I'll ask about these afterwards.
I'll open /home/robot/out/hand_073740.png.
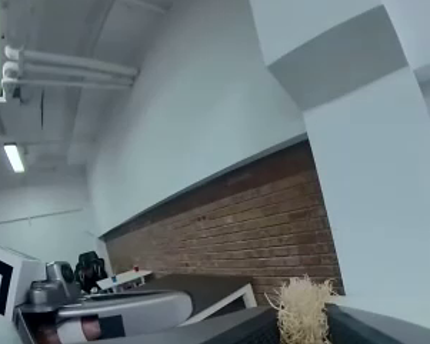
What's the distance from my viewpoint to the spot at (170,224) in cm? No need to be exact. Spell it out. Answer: one hundred ninety-six centimetres
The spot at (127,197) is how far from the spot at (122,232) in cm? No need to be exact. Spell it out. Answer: one hundred nineteen centimetres
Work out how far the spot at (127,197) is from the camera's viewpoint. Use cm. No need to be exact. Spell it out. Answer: two hundred forty-six centimetres
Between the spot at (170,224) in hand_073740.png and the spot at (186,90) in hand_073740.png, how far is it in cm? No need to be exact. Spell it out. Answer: one hundred eleven centimetres
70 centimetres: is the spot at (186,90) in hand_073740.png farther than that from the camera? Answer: yes
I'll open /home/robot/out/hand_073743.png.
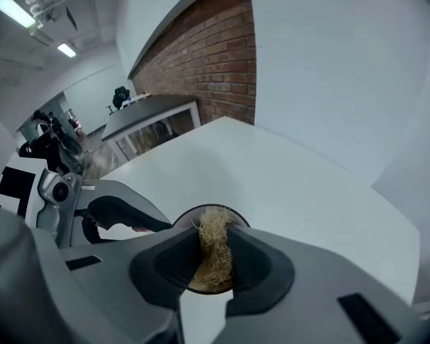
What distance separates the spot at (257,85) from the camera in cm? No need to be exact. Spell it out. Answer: thirty-one centimetres
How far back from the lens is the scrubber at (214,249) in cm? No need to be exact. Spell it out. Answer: ten centimetres
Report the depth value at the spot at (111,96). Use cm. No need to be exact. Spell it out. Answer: two hundred ninety centimetres
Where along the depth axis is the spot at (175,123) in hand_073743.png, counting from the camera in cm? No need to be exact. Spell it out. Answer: one hundred fifty-six centimetres
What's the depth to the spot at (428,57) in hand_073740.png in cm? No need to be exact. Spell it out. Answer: thirty-seven centimetres
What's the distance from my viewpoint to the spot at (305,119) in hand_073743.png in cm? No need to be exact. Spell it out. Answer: twenty-five centimetres
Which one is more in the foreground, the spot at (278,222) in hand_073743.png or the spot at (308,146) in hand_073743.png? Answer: the spot at (278,222) in hand_073743.png
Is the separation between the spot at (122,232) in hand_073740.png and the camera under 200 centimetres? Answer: no
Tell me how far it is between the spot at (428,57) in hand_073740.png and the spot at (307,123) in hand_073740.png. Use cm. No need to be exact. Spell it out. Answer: forty-three centimetres
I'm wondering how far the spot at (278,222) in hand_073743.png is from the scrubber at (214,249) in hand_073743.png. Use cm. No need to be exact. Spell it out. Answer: fourteen centimetres
